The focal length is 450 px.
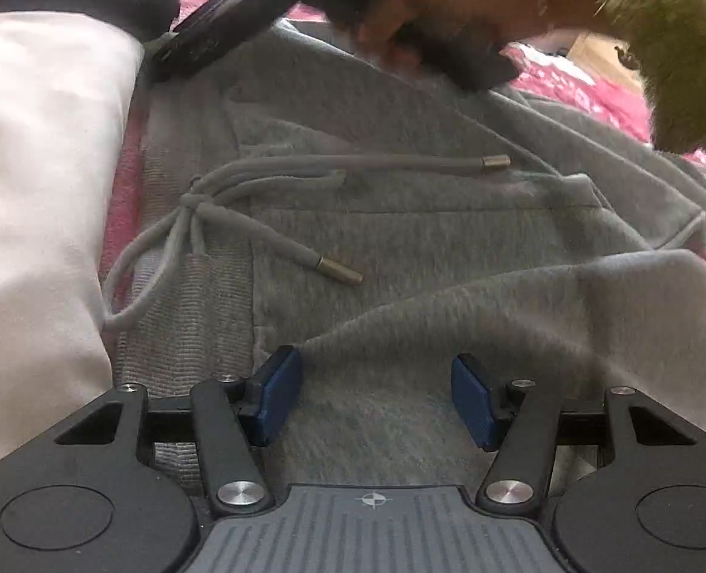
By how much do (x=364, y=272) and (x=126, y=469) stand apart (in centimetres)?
11.6

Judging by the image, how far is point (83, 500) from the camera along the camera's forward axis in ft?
0.19

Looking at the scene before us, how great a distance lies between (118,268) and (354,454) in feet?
0.33

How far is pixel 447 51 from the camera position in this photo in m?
0.20

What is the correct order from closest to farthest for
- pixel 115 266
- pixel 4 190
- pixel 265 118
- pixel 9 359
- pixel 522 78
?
pixel 9 359 → pixel 4 190 → pixel 115 266 → pixel 265 118 → pixel 522 78

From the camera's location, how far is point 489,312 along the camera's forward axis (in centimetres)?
15.7

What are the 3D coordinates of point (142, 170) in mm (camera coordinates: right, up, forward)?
(-94, 50, 181)

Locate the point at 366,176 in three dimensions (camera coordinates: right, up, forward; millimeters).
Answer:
(6, 48, 193)

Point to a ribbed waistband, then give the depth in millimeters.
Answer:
(228, 301), 151 millimeters

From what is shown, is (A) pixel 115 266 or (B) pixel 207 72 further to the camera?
(B) pixel 207 72

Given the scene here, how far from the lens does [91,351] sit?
113 mm

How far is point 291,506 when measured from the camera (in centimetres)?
6.4

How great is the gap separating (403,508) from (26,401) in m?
0.09

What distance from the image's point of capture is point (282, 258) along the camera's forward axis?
0.17m

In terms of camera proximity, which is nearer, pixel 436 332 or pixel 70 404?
pixel 70 404

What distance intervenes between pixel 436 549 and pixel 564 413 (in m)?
0.05

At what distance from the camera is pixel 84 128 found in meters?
0.14

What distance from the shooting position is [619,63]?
115.5 centimetres
